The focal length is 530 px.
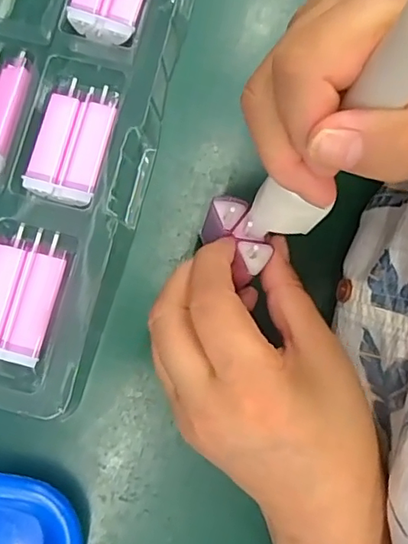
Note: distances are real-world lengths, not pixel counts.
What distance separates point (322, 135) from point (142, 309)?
165 mm

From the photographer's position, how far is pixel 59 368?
0.264 meters

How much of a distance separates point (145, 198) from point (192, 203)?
0.090 ft

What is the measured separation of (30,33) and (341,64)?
8.96 inches

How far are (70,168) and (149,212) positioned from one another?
5.1 centimetres

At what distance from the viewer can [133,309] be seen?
0.298 m

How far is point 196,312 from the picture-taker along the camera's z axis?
21.3cm

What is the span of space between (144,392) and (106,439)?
0.104 ft

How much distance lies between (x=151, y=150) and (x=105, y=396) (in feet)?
0.465

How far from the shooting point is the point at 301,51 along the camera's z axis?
15.8 cm

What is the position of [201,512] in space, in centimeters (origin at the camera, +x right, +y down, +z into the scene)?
(-0.2, 12.5, 28.3)

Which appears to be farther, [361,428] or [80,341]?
[80,341]

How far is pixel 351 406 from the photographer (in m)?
0.231

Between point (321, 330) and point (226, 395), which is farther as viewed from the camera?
point (321, 330)

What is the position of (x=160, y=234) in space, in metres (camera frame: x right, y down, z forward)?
(-0.026, -0.022, 0.303)

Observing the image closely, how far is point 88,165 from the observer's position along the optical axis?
0.285 meters

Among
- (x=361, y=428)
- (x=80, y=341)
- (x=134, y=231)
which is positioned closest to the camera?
(x=361, y=428)

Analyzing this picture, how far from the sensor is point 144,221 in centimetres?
30.2

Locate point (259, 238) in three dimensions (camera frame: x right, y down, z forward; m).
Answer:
(0.025, -0.016, 0.246)

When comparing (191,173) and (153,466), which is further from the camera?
(191,173)

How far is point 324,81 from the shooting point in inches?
6.30

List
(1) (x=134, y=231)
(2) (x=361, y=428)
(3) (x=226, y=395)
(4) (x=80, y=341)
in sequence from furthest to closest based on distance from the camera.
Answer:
1. (1) (x=134, y=231)
2. (4) (x=80, y=341)
3. (2) (x=361, y=428)
4. (3) (x=226, y=395)

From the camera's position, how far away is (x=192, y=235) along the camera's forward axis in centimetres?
30.5
